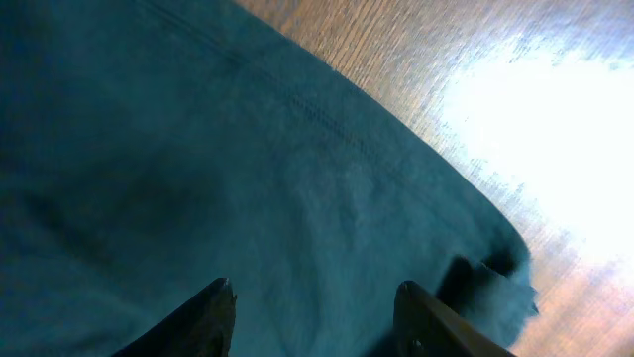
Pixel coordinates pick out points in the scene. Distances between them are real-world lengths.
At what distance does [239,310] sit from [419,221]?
122 millimetres

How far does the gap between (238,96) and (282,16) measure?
0.145 ft

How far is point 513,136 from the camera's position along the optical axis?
0.175 meters

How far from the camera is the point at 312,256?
0.189 metres

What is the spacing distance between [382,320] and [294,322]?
56 millimetres

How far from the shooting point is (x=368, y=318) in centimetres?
20.4

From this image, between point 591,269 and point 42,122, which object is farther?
point 591,269

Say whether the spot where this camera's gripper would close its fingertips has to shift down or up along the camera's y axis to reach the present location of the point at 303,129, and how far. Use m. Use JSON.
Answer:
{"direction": "up", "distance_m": 0.060}

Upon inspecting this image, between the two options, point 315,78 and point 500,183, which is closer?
point 315,78

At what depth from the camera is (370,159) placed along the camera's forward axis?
174 millimetres

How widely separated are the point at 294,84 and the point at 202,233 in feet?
0.318

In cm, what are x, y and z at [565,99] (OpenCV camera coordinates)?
(13.4, -4.2, 17.0)

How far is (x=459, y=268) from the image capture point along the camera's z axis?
0.641 ft

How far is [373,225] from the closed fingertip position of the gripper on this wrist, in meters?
0.097

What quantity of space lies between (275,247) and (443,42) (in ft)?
0.462

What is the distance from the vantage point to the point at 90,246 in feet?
0.598

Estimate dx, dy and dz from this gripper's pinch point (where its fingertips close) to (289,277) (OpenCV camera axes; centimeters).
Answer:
(-1.4, 2.5, 9.7)

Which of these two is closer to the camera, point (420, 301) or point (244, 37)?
point (420, 301)

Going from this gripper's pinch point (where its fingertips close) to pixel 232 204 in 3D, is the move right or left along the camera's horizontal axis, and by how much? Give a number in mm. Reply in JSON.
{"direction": "left", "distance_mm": 45}

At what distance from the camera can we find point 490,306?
0.638 feet

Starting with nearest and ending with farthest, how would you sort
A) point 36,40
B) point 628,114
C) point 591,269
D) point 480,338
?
1. point 480,338
2. point 36,40
3. point 628,114
4. point 591,269

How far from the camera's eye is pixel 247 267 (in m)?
0.189

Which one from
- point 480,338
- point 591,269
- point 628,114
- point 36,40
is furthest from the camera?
point 591,269

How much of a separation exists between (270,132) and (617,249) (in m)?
0.224

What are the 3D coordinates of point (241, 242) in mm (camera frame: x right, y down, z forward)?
(-42, 37, 184)

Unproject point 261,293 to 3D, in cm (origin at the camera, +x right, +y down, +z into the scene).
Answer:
(-3.2, 7.0, 19.4)

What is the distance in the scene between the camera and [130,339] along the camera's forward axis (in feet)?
0.662
